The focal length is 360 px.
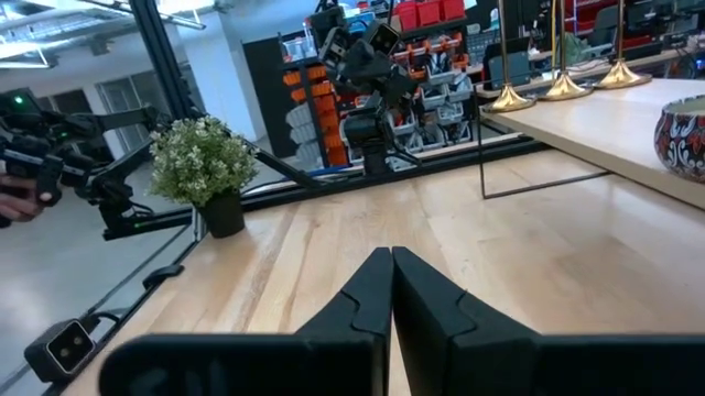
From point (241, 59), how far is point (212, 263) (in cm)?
507.1

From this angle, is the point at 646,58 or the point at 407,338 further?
the point at 646,58

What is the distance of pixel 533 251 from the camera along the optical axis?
419 millimetres

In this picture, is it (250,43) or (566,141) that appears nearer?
(566,141)

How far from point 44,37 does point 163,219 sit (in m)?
5.244

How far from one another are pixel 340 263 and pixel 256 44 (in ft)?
16.078

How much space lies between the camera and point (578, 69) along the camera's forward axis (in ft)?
7.622

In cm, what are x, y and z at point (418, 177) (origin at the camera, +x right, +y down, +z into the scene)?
(13.7, -5.0, 76.5)

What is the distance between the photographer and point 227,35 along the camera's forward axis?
488.6 centimetres

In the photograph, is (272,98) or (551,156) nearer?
(551,156)

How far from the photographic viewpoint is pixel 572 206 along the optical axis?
49.7 centimetres

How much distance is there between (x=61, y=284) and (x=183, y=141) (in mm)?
3171

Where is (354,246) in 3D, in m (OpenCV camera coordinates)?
(0.001, 0.068, 0.532)

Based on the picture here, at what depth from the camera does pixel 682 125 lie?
0.177 m

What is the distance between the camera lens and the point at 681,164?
18.2 centimetres

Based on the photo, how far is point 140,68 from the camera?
14.967 feet

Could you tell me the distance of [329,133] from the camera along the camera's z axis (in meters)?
2.977

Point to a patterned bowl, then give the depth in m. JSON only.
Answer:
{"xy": [683, 132], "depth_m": 0.176}
